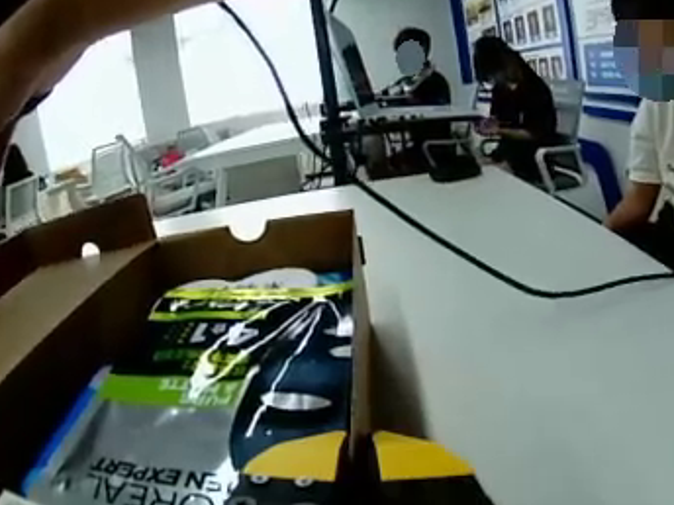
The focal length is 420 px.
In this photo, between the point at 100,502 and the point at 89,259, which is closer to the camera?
the point at 100,502

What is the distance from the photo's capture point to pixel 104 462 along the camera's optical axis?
12.3 centimetres

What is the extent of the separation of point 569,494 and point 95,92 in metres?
5.74

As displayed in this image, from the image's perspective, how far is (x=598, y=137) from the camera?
7.342ft

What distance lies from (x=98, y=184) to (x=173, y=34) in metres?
2.05

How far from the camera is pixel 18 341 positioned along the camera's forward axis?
16.7 cm

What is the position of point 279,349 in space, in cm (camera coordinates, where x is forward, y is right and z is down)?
(18.3, -2.6, 4.4)

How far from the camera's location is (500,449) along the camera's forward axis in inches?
7.02

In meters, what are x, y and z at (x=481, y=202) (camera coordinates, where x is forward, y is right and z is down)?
(0.553, 0.202, -0.070)

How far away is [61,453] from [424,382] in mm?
201

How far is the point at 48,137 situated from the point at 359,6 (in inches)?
172.75

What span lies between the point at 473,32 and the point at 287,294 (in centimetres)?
468.6

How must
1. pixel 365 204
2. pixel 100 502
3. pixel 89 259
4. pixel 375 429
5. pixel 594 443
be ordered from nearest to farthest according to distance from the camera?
pixel 100 502, pixel 594 443, pixel 375 429, pixel 89 259, pixel 365 204

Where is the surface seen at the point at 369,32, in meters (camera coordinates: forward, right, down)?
(4.234, 0.358, -2.509)

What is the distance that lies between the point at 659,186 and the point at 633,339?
34.79 inches

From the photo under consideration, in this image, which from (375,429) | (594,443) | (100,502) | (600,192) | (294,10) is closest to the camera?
(100,502)

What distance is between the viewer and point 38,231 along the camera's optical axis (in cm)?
30.2

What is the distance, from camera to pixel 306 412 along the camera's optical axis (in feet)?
0.47

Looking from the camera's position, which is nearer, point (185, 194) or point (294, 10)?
point (185, 194)

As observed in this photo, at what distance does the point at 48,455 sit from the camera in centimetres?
12.8

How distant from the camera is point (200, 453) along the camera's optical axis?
0.13 m

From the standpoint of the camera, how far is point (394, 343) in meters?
0.28

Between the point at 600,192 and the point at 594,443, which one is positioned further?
the point at 600,192
